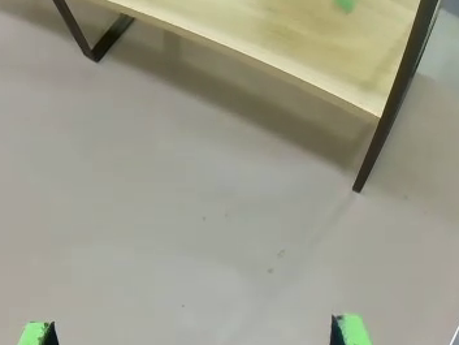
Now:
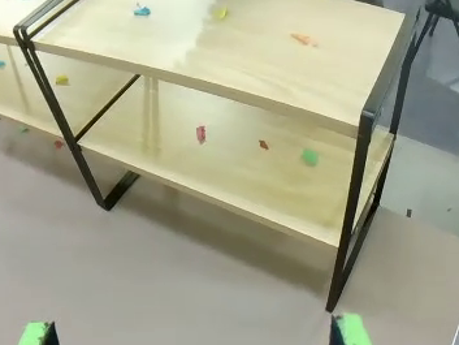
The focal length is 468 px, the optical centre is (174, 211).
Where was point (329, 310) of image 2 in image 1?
[356, 190]
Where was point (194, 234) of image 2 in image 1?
[198, 90]
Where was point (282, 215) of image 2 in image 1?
[310, 71]
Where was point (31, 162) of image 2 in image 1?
[10, 11]
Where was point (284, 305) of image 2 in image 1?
[303, 179]
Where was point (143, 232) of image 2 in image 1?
[137, 86]
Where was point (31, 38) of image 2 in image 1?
out of view
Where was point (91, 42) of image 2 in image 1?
out of view
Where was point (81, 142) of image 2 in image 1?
out of view
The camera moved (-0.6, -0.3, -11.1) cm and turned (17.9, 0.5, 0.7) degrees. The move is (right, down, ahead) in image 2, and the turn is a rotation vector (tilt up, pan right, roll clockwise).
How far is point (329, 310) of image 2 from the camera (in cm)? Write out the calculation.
Match in image 1: (356, 190)
Lens distortion: too large to triangulate
Depth by eye: about 61.0 cm
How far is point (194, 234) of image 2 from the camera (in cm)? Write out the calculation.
Match in image 1: (198, 90)
Lens distortion: small
With the camera's turn undone = (198, 90) rotated by (-17.9, -0.5, -0.7) degrees = (193, 239)
Shift in y = 239 - 234 = 5 px, too small to triangulate
Depth by eye: about 72.7 cm
